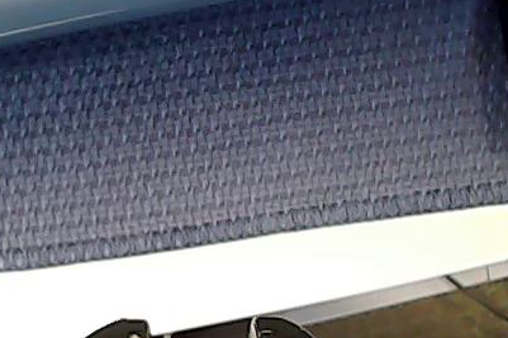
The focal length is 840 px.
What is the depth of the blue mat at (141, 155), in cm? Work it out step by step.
Real size ≈ 8.3 cm
Edge pixels: (123, 23), (154, 249)
Size in the image = √((154 − 123)² + (249 − 23)²) = 228 px
Distance from the camera = focal length × real size / size in the image = 840 × 8.3 / 228 = 30.6 cm
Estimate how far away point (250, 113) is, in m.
0.301
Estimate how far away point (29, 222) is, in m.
0.307
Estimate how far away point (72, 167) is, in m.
0.304
